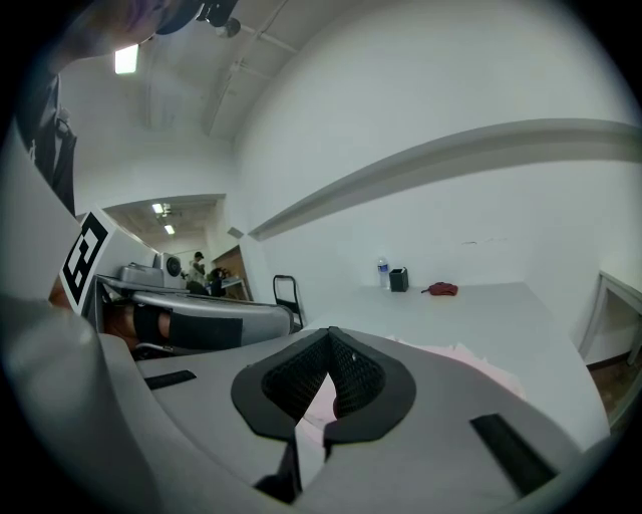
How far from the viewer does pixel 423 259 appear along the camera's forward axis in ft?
2.46

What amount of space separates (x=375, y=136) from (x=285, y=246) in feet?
4.21

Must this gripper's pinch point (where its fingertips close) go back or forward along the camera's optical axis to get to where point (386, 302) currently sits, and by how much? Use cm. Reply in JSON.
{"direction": "forward", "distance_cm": 62.0}

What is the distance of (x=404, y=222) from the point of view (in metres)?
0.78

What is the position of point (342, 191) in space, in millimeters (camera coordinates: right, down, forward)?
(106, -439, 991)

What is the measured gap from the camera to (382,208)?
841 mm

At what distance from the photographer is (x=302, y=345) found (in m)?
0.08

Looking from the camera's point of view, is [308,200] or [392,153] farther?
[308,200]

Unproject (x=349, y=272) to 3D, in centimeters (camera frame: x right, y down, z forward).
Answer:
(16.6, 12.6, 110.5)

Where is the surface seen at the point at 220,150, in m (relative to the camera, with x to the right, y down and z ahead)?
(-1.556, -1.536, 1.683)

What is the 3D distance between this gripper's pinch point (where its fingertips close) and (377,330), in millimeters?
515

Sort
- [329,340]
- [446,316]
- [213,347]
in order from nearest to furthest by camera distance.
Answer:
[213,347] < [329,340] < [446,316]

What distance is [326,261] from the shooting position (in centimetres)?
123.6

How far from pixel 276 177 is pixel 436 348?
1520 mm

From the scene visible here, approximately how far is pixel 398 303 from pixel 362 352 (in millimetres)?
714

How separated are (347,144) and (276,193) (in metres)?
0.78

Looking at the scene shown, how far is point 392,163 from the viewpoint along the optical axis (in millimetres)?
694

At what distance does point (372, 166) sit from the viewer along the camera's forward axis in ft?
2.33

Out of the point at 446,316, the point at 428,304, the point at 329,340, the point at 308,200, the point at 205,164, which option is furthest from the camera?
the point at 205,164

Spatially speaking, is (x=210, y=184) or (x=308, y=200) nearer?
(x=308, y=200)

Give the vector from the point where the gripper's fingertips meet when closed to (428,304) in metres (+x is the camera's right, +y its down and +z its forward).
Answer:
(0.464, 0.168, 0.486)

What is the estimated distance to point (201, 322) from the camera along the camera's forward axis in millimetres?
62

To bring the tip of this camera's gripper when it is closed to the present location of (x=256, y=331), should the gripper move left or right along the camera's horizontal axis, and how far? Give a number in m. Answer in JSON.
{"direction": "left", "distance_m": 0.031}

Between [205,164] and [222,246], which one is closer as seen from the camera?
[205,164]

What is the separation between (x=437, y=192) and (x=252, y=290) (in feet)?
8.00

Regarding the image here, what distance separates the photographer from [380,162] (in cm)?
67.6

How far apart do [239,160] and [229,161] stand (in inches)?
8.75
